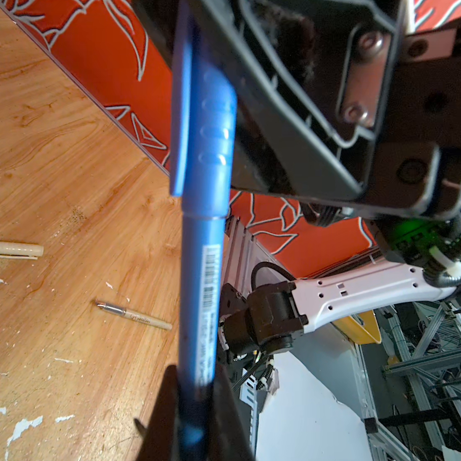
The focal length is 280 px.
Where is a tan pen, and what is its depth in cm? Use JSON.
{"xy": [110, 307], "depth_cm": 37.1}
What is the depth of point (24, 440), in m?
0.26
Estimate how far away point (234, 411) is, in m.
0.07
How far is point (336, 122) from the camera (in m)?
0.09
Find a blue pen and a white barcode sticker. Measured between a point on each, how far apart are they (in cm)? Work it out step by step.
Blue pen: pixel (202, 97), depth ≈ 6.7 cm
White barcode sticker: pixel (211, 253), depth ≈ 7.2 cm
Offset in the image plane ≈ 3.5 cm
Depth offset = 7.2 − 6.7 = 0.5 cm
Distance = √(offset in the image plane² + depth offset²) = √(3.5² + 0.5²) = 3.5 cm
